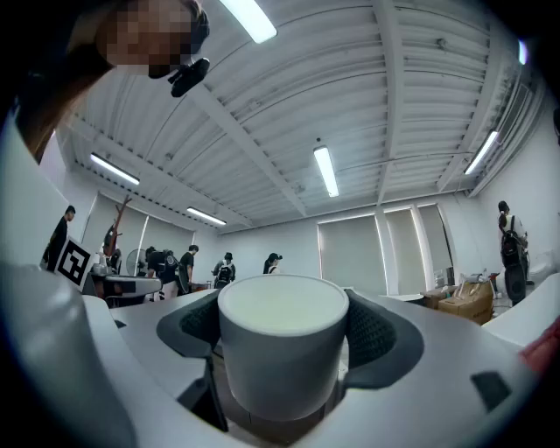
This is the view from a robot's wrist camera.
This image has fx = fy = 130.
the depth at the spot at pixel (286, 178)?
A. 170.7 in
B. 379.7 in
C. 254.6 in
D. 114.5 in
D
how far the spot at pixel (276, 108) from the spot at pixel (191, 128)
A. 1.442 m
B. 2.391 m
A
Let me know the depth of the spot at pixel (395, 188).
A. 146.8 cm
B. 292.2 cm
B
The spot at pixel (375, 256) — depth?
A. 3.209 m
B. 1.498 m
A
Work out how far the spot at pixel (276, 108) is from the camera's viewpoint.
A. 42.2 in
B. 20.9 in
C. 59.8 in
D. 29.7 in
C
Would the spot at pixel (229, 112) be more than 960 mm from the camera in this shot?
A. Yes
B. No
A
